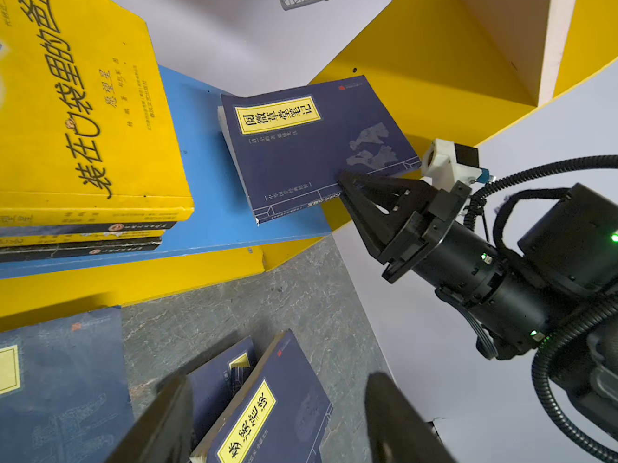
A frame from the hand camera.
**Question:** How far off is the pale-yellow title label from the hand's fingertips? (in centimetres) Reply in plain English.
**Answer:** The pale-yellow title label sits 26.4 cm from the gripper's fingertips.

